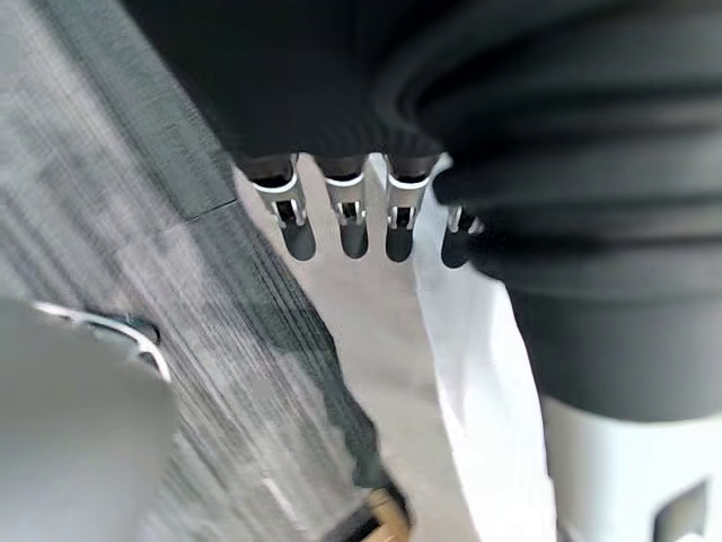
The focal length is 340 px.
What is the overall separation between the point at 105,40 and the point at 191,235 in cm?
29.2

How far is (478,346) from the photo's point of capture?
20.1 centimetres

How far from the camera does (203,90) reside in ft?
0.229

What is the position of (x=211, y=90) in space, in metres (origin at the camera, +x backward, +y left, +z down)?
(-0.069, 0.032, -0.038)

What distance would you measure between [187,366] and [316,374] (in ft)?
0.779

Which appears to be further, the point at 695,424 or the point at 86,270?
the point at 86,270

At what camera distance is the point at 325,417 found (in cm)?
72.8

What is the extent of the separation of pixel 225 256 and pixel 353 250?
492 mm

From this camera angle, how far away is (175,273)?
1.911 ft

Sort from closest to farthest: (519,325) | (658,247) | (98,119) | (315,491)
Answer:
(658,247) → (519,325) → (98,119) → (315,491)

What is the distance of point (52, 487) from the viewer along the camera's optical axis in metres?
0.158

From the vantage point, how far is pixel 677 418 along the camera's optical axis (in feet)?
0.202

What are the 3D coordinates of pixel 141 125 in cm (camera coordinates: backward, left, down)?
(-51.5, 34.4, -23.3)

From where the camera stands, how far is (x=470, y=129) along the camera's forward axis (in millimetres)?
59

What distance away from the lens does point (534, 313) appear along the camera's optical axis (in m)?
0.068

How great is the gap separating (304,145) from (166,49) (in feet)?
0.098

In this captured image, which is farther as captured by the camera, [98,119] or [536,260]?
[98,119]

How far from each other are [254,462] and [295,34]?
0.794m

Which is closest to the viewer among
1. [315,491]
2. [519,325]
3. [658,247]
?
[658,247]

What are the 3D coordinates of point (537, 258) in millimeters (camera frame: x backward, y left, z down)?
(-61, -29, -4)

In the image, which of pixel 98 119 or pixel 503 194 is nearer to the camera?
pixel 503 194

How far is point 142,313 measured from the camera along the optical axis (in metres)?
0.581

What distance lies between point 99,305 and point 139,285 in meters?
0.066
